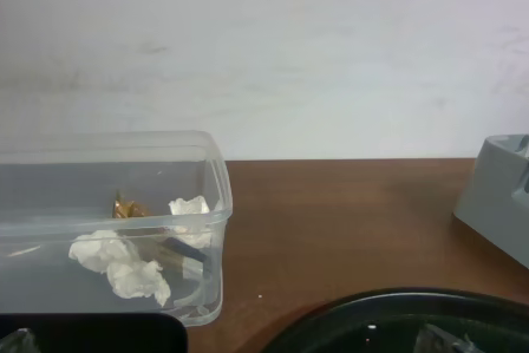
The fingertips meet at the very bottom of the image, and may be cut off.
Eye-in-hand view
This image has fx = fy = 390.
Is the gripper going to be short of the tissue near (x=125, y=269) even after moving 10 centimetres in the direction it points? yes
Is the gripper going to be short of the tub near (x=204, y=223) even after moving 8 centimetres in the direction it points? yes
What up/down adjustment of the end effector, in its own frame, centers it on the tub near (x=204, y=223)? The TCP, moving up or down in the gripper frame to center on the tub near (x=204, y=223), needs to go 5.5 centimetres down.
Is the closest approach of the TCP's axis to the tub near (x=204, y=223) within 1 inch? no
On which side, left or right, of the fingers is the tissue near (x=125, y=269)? Relative to the gripper, the tissue near (x=125, y=269) is on the left.
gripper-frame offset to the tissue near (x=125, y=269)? The TCP reaches the tissue near (x=125, y=269) after a tool-frame translation of 7.9 centimetres to the left, 9.6 centimetres down and 17.3 centimetres forward.
